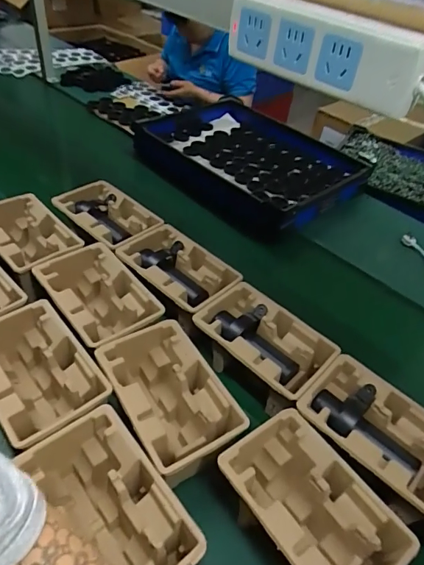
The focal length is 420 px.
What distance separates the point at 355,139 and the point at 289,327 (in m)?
1.082

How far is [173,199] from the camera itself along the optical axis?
1266 mm

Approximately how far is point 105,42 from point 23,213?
65.96 inches

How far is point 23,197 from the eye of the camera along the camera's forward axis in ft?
2.912

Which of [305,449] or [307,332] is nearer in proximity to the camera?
[305,449]

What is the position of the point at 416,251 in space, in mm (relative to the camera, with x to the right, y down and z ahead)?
(524, -80, 1074)

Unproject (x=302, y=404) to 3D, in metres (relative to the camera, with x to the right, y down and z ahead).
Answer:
(0.138, 0.185, 0.635)

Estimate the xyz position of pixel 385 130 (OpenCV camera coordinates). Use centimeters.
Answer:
(68.6, -60.1, 165.6)

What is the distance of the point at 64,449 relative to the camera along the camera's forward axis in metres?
0.589

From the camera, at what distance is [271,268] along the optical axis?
3.982ft

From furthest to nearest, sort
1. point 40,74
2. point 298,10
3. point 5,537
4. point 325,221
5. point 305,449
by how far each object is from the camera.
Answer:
point 40,74 > point 325,221 > point 305,449 > point 298,10 > point 5,537

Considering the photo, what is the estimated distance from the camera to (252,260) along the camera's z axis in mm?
1222

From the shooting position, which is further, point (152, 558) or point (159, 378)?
point (159, 378)

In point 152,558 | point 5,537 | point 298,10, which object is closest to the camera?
point 5,537

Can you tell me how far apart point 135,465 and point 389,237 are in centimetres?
89.5

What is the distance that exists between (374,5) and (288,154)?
1.068 metres

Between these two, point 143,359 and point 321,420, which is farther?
point 143,359

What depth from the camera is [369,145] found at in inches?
60.76

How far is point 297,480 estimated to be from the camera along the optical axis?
604 millimetres

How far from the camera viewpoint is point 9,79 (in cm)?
164.4

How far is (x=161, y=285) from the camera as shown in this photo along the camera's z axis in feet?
2.580

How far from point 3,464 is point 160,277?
0.530m

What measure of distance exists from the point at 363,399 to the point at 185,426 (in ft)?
0.938
